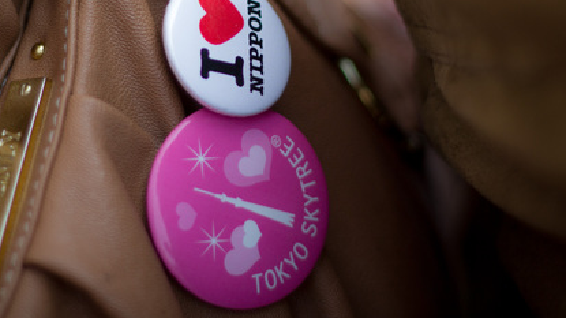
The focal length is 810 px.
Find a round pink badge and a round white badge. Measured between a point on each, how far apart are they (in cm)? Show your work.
Round pink badge: pixel (237, 208), depth: about 22.7 cm
Round white badge: pixel (227, 45), depth: about 23.3 cm
Gap across the image: about 4.5 cm
Depth gap = 23.3 - 22.7 = 0.6 cm
Total distance = sqrt(gap across the image^2 + depth gap^2) = sqrt(4.5^2 + 0.6^2) = 4.5 cm
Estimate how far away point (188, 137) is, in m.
0.224
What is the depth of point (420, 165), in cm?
30.8
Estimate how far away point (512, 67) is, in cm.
20.6
